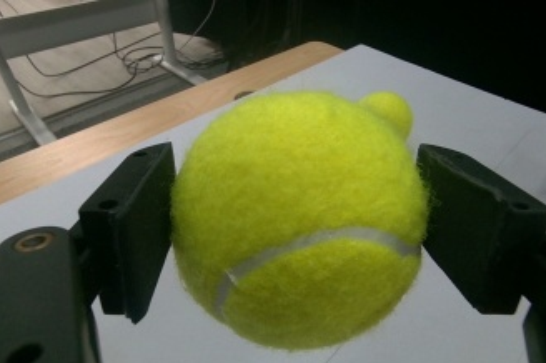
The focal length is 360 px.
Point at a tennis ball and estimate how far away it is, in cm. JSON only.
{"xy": [298, 203], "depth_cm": 7.9}
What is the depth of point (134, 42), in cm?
229.8
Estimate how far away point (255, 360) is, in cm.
23.7
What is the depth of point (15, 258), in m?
0.07
